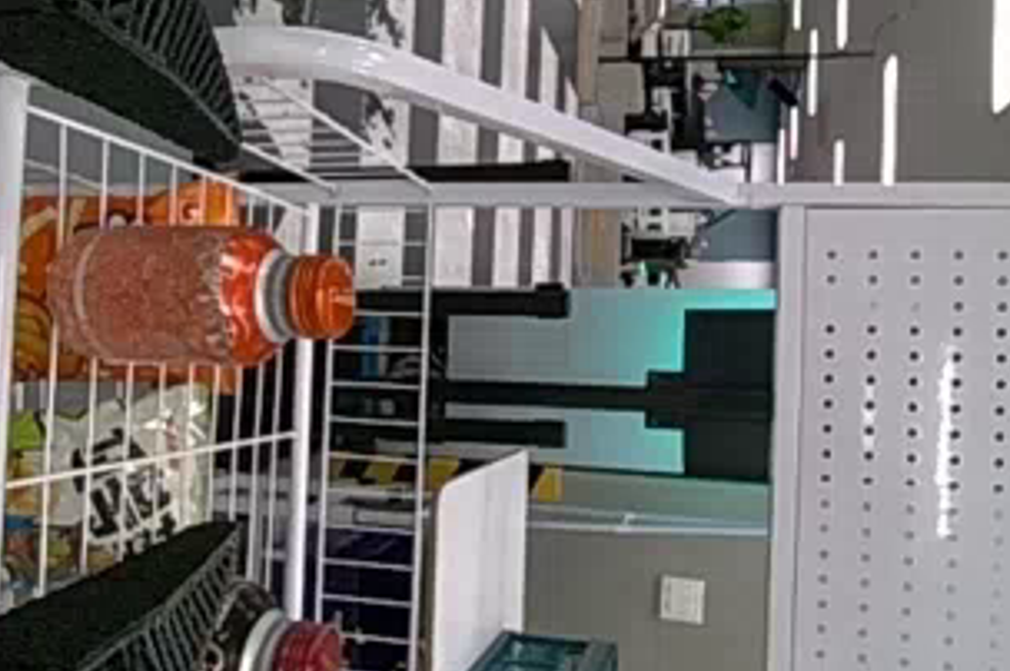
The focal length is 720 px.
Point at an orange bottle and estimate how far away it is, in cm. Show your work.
Position in the image: (171, 293)
Edge pixels: (51, 295), (353, 295)
Apparent span = 353 - 51 = 302 px
Physical span ≈ 13.4 cm
Distance = focal length * physical span / apparent span = 720 * 13.4 / 302 = 31.9 cm
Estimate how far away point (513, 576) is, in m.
1.618
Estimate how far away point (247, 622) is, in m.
0.325
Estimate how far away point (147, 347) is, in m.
0.325
